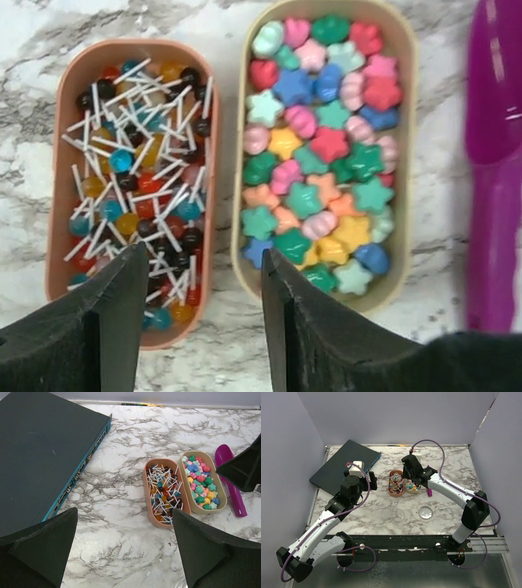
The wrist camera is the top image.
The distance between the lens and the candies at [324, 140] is 286 millimetres.
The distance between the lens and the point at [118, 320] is 116 millimetres.
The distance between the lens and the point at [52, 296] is 278 millimetres.
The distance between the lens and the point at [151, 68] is 303 millimetres.
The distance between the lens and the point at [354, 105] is 295 millimetres.
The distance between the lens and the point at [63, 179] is 285 millimetres.
